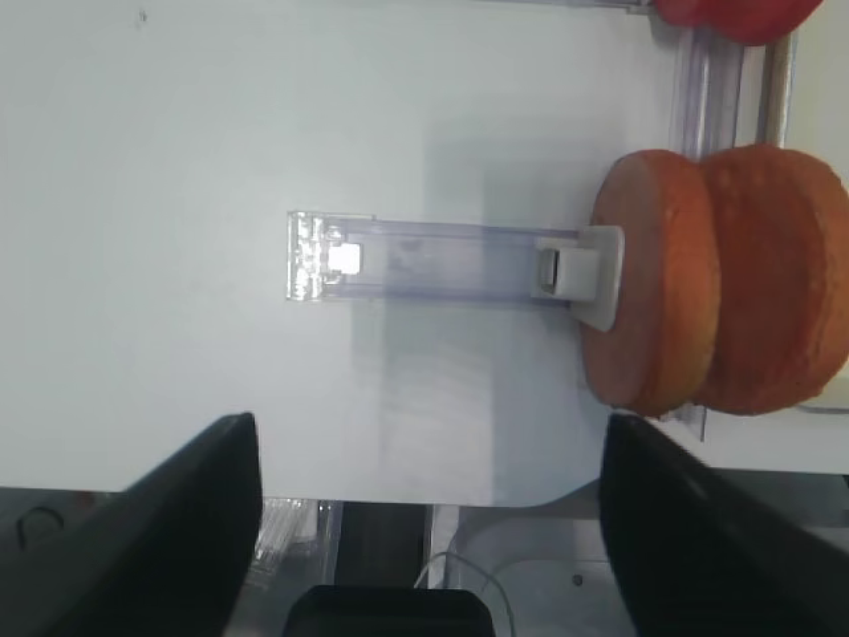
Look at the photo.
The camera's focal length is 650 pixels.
is the gripper right of the bun halves at (717, 299)
Nope

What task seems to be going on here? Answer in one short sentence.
You seem to be handling items on a tabletop, though the exact task isn't clear from this photo.

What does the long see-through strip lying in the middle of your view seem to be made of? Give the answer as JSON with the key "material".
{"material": "clear plastic"}

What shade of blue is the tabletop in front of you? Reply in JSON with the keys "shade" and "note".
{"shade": null, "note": "The tabletop isn't blue; it is white."}

